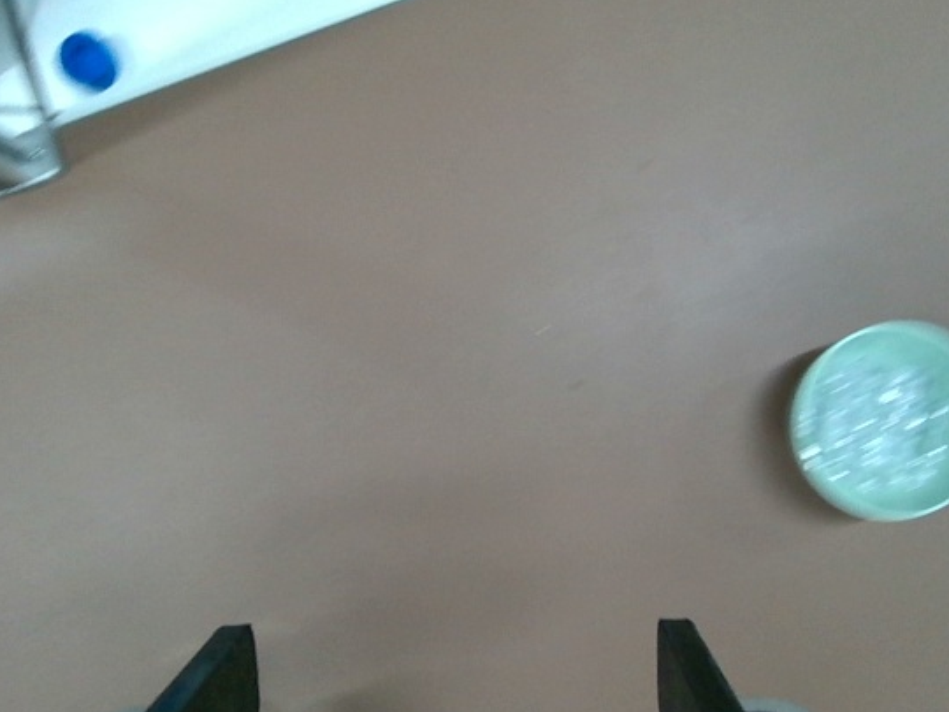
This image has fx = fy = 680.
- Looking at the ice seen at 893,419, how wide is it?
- About 11.1 centimetres.
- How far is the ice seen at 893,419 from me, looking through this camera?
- About 49.1 centimetres.
